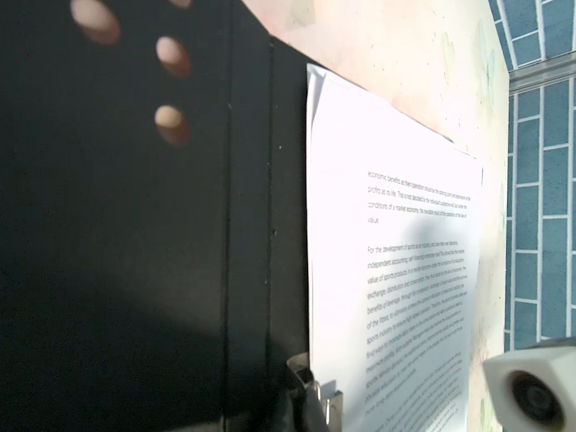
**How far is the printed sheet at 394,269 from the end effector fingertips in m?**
0.090 m

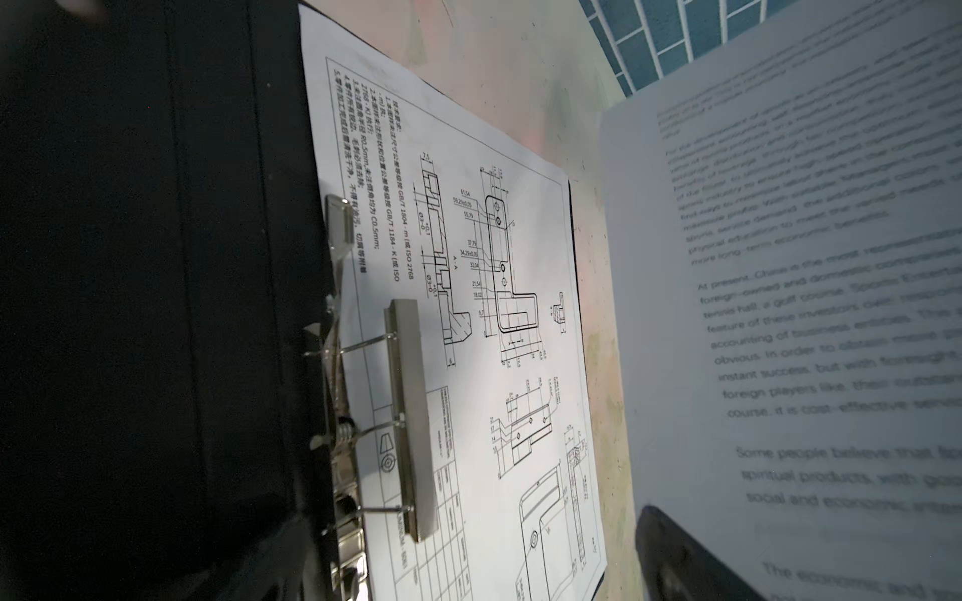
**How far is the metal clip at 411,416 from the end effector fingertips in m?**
0.039 m

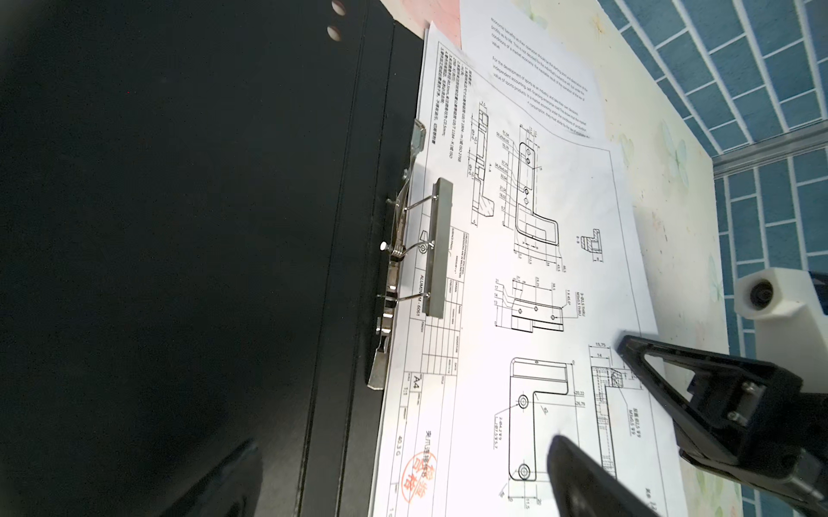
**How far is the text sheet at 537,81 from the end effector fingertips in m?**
0.302 m

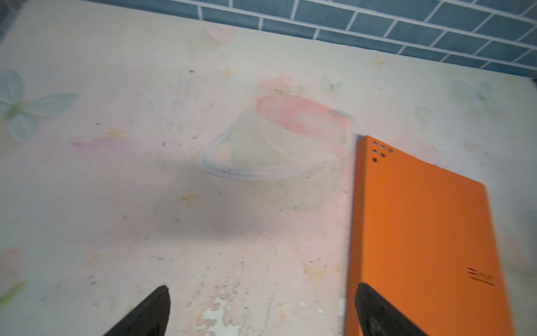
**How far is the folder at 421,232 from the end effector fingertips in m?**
0.281 m

